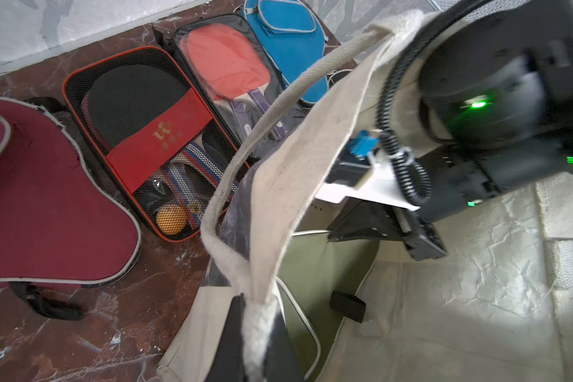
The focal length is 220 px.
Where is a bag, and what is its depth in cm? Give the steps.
Location: (32, 227)
Endpoints: (39, 108), (39, 313)
Apparent span = 313 - 108 = 205 px
Real span: about 23.0 cm
Depth = focal length * real span / apparent span = 220 * 23.0 / 205 = 24.7 cm
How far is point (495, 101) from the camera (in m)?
0.131
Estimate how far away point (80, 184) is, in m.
0.271
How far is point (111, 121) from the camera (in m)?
0.310
